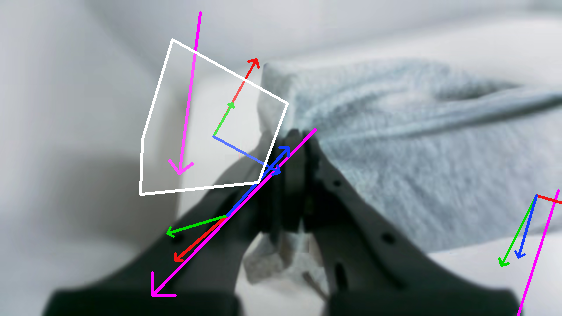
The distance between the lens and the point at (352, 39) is 55 cm.
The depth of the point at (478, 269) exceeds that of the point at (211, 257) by 27 cm.
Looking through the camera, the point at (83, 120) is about 47 cm away.
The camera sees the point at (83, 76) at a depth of 47 cm.
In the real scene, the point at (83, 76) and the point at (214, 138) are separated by 28 cm, point to point.
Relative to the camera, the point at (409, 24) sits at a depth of 52 cm.
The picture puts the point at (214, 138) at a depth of 56 cm.
